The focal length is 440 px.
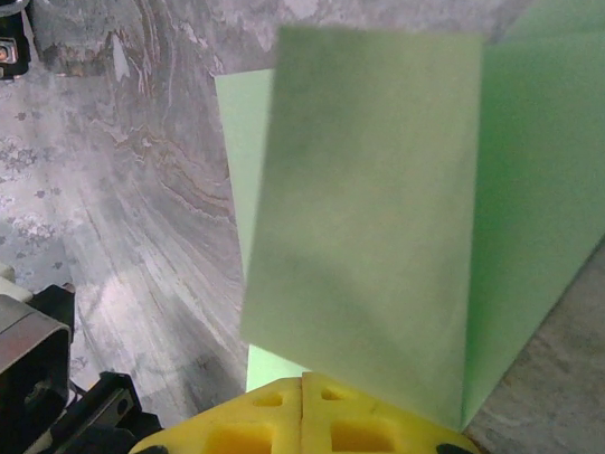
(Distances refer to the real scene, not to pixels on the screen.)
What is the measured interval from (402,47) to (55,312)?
0.412ft

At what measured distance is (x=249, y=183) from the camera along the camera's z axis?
0.10m

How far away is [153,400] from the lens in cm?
29.5

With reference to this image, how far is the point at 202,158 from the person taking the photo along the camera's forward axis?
12.6cm

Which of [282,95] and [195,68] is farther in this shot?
[195,68]

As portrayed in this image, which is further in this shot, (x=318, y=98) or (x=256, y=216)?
(x=256, y=216)

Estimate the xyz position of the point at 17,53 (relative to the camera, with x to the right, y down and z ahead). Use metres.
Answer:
(-0.255, -0.155, 0.386)

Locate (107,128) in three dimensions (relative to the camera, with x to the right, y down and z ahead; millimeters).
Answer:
(-99, -51, 222)

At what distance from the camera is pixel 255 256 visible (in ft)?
0.32

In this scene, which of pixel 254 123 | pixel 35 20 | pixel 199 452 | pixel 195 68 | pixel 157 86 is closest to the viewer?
pixel 199 452

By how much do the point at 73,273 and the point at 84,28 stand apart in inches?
19.81

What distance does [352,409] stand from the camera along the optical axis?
0.243 feet

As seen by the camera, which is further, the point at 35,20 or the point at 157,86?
the point at 35,20

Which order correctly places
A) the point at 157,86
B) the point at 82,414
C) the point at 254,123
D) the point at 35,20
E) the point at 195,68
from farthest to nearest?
the point at 35,20
the point at 82,414
the point at 157,86
the point at 195,68
the point at 254,123

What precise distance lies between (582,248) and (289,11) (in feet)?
0.20

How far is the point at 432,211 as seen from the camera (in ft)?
0.20

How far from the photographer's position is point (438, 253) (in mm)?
61

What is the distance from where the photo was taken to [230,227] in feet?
0.40

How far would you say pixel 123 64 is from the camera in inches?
6.77

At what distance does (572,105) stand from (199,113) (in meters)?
0.10

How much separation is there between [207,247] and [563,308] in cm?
10.8

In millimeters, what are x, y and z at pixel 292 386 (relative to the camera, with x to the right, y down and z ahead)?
(-2, 31, 84)

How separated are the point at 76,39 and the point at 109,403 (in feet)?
0.63
